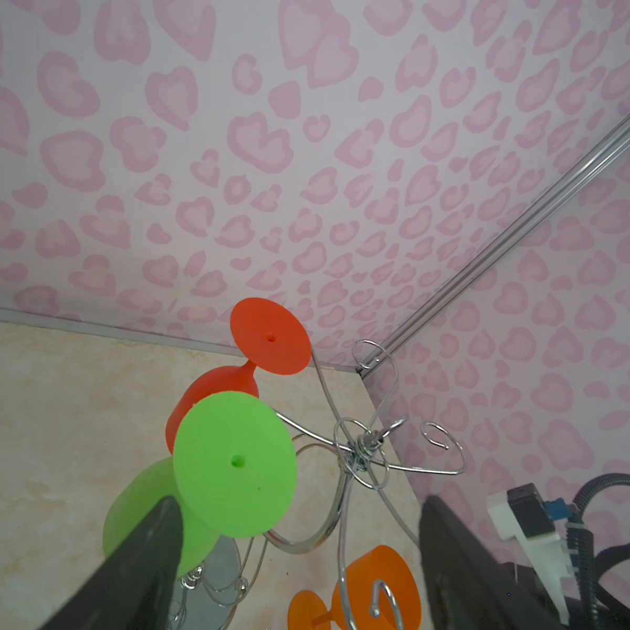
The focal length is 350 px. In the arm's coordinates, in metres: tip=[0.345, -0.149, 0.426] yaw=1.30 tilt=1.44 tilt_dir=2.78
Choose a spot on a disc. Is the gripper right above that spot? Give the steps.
Disc: at (235, 455)
Spot straight below the gripper: below the image
Error right in the image ≈ 0.022 m
Error up in the image ≈ 0.075 m
Image right, in the arm's axes = (cos(yaw), sin(yaw)) = (cos(1.30), sin(1.30)) = (0.267, 0.964)
Image up, in the arm's axes = (-sin(yaw), cos(yaw)) = (-0.964, 0.267)
Move = error right × image right + error up × image up = 0.022 × (0.267, 0.964) + 0.075 × (-0.964, 0.267) = (-0.066, 0.041) m
New position = tip + move = (0.345, -0.149) + (-0.066, 0.041) = (0.279, -0.108) m
Length of the move = √((-0.066)² + 0.041²) = 0.078 m
Lined up (within 0.02 m)? 0.078 ≥ 0.02, so no
